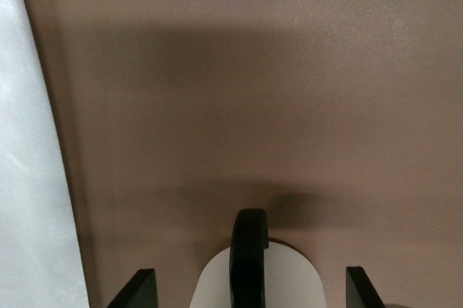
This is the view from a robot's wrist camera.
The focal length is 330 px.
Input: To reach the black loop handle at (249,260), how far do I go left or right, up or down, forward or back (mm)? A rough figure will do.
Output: Left by 0 millimeters, up by 10 millimeters and back by 8 millimeters.
